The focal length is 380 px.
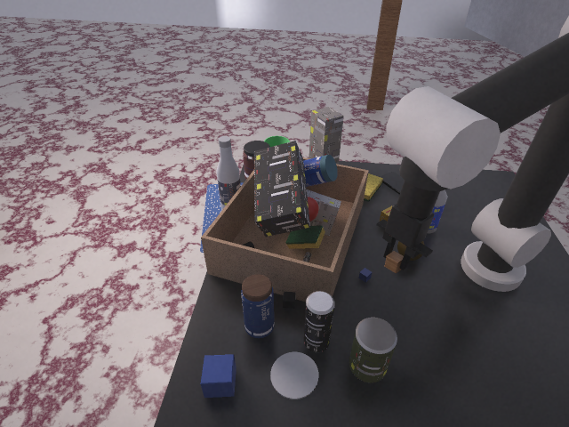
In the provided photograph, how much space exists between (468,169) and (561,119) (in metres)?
0.28

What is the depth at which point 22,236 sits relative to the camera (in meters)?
1.92

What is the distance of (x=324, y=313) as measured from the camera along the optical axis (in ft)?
2.21

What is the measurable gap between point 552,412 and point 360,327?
0.38m

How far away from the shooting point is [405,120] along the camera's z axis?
0.54m

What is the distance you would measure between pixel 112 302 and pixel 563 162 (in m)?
1.61

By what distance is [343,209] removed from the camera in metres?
1.10

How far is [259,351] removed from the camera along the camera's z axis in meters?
0.76

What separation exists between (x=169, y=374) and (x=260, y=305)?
0.85 metres

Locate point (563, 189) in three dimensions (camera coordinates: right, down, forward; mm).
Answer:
(1703, -149, 2241)

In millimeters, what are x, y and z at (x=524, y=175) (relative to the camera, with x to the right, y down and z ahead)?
(481, -76, 737)

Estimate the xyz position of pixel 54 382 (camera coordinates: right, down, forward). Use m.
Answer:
(-0.794, 0.583, 1.352)

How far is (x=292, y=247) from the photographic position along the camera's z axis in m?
0.97

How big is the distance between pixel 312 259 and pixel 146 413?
2.674ft

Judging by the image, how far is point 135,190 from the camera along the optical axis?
7.260ft

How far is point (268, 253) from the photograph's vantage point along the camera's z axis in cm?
80.3

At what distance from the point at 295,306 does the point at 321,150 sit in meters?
0.52

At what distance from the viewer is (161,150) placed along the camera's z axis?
255.9 centimetres
